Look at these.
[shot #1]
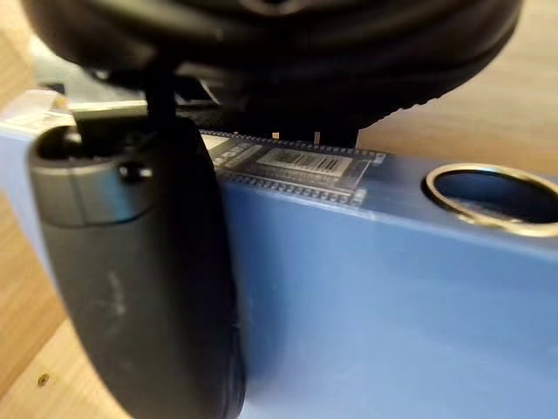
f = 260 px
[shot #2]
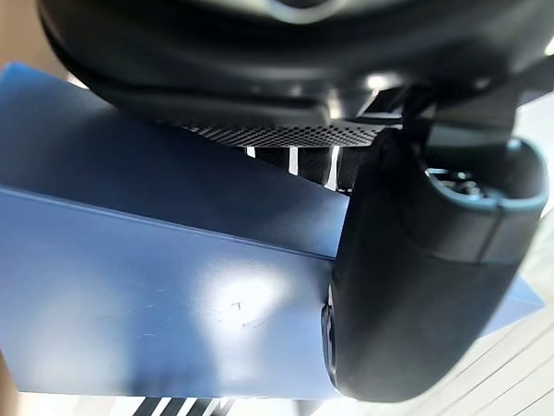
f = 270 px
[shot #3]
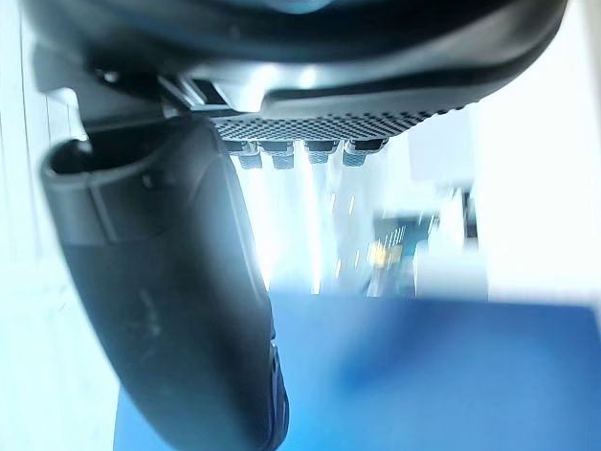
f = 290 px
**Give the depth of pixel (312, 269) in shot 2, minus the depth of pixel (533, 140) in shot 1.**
-4.7 centimeters

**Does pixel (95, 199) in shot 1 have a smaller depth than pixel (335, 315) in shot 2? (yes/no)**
Yes

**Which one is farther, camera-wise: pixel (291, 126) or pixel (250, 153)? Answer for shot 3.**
Pixel (250, 153)

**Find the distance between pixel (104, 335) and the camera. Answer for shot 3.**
Around 5.7 centimeters

